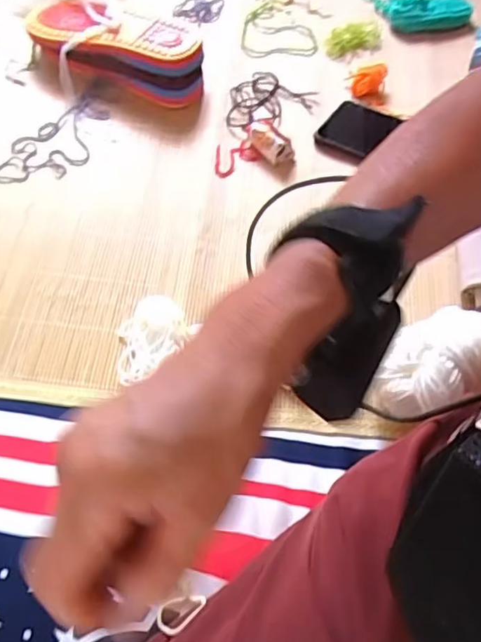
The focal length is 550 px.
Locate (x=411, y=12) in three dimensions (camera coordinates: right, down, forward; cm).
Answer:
(22.6, -40.7, 79.2)

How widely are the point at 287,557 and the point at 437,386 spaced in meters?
0.184

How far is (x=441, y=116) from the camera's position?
283mm

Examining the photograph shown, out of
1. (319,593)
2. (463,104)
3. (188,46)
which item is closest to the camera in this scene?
(463,104)

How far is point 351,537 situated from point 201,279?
0.311 m

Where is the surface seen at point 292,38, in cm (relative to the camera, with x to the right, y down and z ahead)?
(6.9, -38.5, 80.3)

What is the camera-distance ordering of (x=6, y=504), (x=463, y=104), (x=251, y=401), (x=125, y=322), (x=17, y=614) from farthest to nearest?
(x=125, y=322) → (x=6, y=504) → (x=17, y=614) → (x=463, y=104) → (x=251, y=401)

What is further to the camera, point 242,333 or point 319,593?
point 319,593

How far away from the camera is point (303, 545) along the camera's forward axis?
0.351m

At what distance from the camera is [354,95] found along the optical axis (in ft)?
2.371

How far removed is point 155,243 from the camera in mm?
600

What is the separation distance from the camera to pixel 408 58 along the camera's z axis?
762 mm

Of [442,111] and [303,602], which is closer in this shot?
[442,111]

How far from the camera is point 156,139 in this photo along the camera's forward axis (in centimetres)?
70.4

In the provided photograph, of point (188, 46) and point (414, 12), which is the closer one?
point (188, 46)

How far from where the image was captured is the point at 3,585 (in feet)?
1.290

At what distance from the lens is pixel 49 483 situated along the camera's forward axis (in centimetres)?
44.2

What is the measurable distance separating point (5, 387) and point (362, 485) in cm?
33.2

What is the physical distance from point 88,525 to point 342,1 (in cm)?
86.7

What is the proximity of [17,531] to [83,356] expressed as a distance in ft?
0.564

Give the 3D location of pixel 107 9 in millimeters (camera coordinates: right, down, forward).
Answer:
(-166, -382, 710)

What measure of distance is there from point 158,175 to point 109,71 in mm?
166

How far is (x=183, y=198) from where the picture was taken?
0.628 meters
